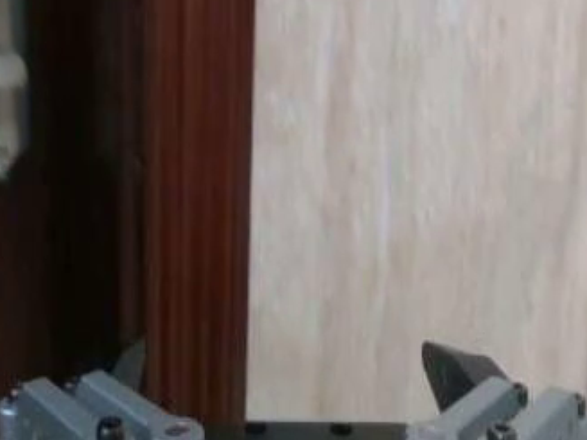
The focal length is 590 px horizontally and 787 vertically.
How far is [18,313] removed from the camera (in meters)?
0.369

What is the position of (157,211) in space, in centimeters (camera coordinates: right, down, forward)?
(-7.3, -0.4, 30.9)

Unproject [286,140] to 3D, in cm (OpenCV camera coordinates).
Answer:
(-0.5, -3.8, 36.9)

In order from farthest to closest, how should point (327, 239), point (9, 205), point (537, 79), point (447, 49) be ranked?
1. point (537, 79)
2. point (447, 49)
3. point (327, 239)
4. point (9, 205)

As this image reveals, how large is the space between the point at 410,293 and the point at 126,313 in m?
0.229

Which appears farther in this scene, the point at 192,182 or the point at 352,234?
the point at 352,234

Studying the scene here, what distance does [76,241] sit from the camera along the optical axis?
362mm

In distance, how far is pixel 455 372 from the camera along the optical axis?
177 millimetres

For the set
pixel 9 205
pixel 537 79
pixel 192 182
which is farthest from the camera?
pixel 537 79

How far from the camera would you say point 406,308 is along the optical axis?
466mm

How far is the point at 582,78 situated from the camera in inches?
22.12

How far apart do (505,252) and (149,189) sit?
0.349m

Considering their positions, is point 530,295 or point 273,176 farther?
point 530,295

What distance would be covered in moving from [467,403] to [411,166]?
0.307m

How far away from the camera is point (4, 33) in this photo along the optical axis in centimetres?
32.7

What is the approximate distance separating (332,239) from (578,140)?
30.7 cm

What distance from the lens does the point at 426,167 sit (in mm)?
451

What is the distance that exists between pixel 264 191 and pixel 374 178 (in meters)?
0.094

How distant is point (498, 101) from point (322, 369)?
224 millimetres

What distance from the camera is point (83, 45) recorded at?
0.334 m

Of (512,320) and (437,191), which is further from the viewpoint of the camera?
(512,320)

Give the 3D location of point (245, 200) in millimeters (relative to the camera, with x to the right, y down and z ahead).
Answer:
(-28, -9, 330)

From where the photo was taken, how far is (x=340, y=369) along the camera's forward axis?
43.3 cm
